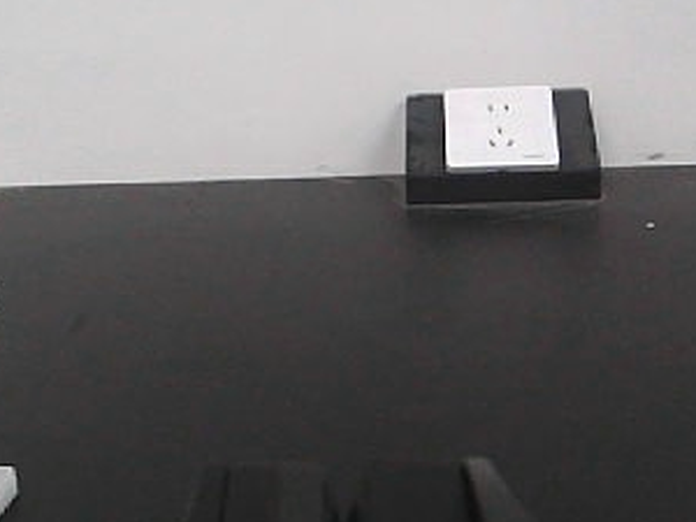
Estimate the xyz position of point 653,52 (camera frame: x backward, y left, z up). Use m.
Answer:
(-0.914, -0.242, 0.166)

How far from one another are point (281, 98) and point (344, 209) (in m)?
0.134

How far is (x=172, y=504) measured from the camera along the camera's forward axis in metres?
0.471

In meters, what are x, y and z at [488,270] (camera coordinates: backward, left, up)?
(-0.719, -0.088, -0.006)

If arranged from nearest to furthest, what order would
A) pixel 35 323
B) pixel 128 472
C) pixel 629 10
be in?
pixel 128 472
pixel 35 323
pixel 629 10

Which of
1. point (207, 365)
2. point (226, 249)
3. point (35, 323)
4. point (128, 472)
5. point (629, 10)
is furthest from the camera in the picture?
point (629, 10)

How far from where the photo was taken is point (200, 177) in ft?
3.161

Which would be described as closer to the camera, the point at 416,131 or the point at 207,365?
the point at 207,365

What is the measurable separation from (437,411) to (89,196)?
0.474 metres

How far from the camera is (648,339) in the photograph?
60.6 cm

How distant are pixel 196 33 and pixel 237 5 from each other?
41mm

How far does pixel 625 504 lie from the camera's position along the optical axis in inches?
17.99

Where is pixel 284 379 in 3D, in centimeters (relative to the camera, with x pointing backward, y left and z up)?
(-57.5, 3.1, -5.9)

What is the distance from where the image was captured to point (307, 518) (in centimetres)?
10.2

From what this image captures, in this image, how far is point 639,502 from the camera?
0.459 meters

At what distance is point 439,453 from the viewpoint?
0.497 metres

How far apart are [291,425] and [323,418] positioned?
0.052 ft

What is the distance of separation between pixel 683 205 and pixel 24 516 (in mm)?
538

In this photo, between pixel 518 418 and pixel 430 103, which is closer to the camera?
pixel 518 418

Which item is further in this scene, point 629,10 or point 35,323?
point 629,10

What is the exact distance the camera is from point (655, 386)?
55.6 cm

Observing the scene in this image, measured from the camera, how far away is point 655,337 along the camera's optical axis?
0.609m

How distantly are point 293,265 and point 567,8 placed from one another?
13.10 inches
